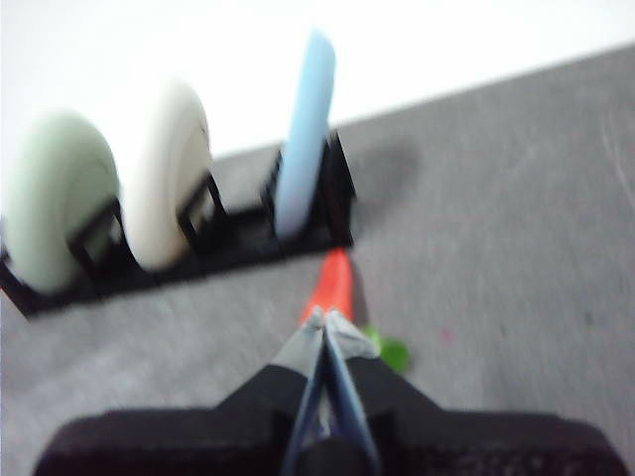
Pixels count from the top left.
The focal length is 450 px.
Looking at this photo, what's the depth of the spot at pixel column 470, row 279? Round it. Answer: Roughly 14 in.
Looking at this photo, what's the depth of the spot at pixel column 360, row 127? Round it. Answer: Roughly 30 in.
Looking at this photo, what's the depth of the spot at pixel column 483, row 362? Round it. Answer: Roughly 11 in.
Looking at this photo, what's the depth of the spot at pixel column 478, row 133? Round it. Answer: Roughly 23 in.
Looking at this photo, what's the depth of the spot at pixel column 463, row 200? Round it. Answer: Roughly 18 in.
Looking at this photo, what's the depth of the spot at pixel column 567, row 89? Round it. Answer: Roughly 25 in.
